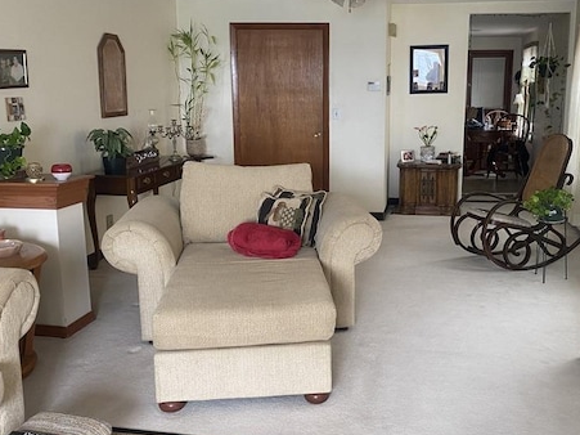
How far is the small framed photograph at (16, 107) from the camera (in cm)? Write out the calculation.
Edges: (15, 96), (15, 121)
Physical size: about 15.3 cm
Size in pixels = 121 - 96 = 25 px
Focal length: about 620 px
Distance from the camera = focal length * physical size / size in pixels = 620 * 15.3 / 25 = 379.4 cm
